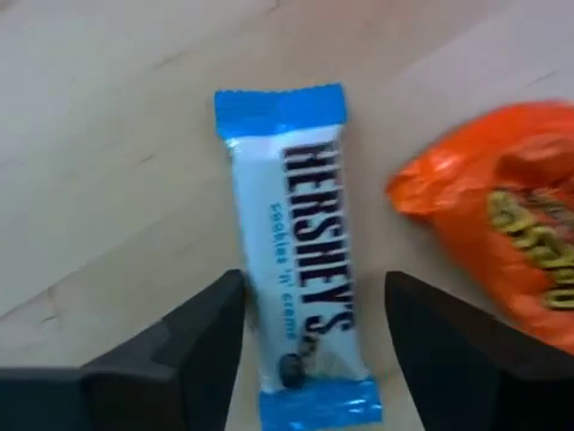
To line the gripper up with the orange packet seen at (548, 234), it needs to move six centimetres to the right.
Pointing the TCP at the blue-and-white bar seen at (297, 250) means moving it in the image up.
